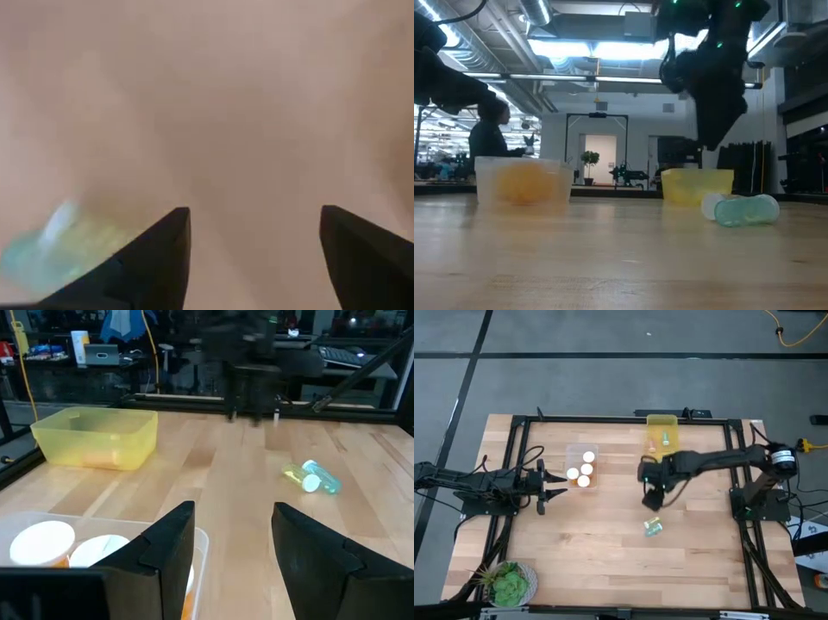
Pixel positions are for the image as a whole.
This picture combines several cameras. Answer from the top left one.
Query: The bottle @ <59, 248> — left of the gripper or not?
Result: Yes
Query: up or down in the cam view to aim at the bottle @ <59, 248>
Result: Down
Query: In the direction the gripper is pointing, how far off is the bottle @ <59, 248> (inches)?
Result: About 3.0 in
